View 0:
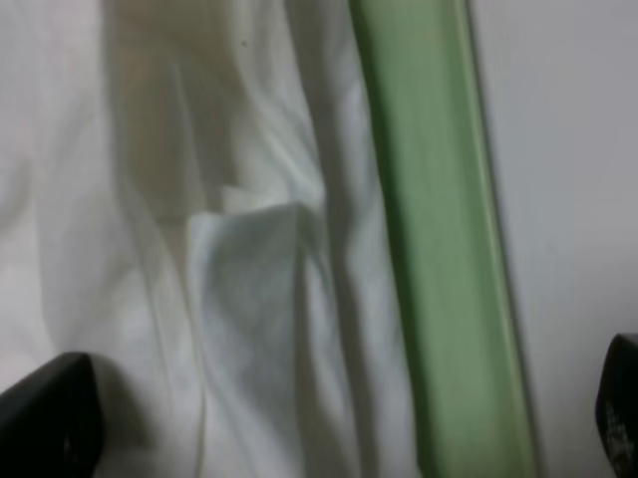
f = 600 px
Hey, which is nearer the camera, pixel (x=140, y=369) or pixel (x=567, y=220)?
pixel (x=140, y=369)

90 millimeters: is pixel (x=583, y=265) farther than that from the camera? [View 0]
yes

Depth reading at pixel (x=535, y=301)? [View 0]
about 172 millimeters

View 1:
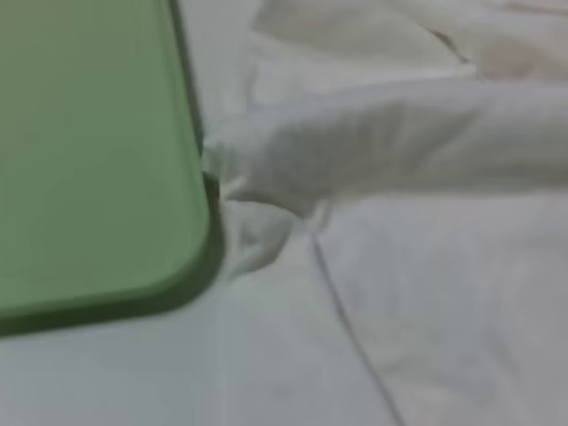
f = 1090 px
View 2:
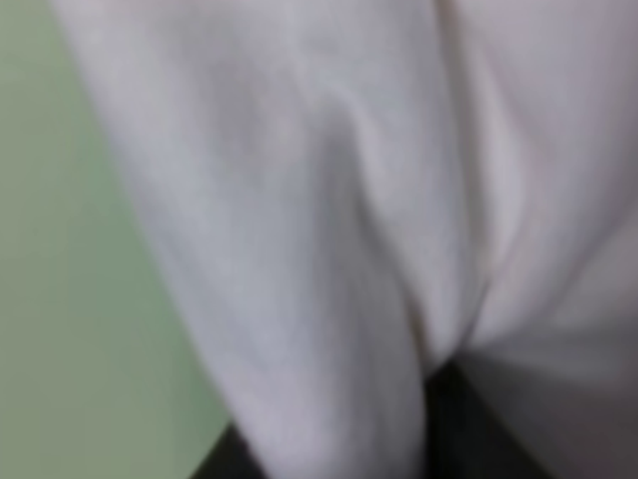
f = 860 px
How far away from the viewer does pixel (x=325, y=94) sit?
about 115 millimeters

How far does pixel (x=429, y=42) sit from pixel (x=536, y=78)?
about 15 millimeters

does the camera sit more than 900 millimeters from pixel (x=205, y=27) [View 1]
no

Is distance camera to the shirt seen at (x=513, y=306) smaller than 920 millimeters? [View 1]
yes

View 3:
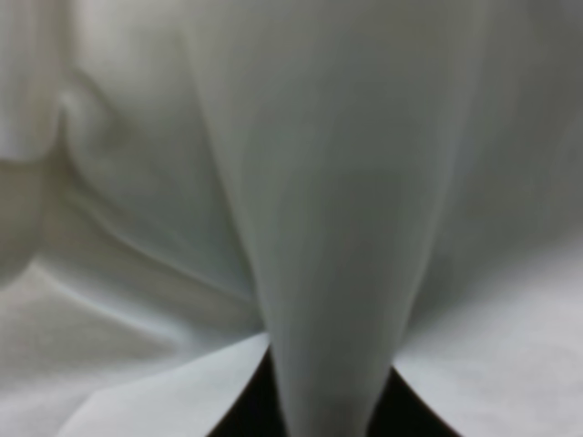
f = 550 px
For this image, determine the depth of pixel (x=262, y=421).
about 82 millimeters

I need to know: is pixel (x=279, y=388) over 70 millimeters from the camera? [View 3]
yes

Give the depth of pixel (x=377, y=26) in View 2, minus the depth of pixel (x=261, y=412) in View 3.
29 millimeters

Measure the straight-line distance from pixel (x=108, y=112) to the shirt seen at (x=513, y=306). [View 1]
about 181 millimeters

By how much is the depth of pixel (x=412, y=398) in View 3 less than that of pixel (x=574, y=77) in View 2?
28 millimeters

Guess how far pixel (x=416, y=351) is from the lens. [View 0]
about 167 millimeters

